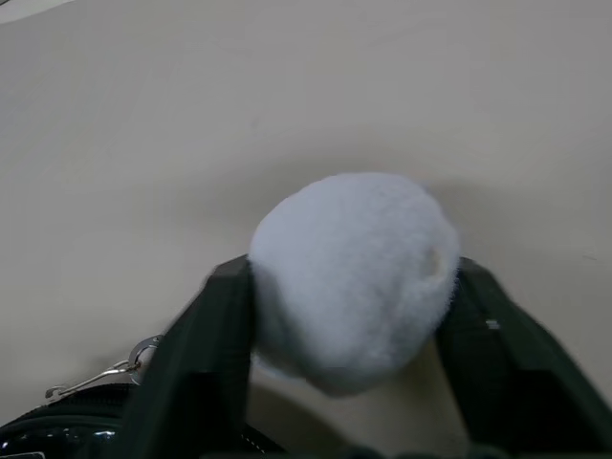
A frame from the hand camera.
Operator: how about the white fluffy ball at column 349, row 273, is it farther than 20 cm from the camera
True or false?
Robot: False.
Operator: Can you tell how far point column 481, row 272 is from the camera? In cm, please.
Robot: Approximately 7.8 cm.
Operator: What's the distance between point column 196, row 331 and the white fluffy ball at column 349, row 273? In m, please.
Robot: 0.030 m
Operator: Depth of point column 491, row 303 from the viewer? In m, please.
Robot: About 0.069 m.
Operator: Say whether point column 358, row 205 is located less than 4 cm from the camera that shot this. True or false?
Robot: False.
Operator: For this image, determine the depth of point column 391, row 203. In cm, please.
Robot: I'd estimate 7.8 cm.
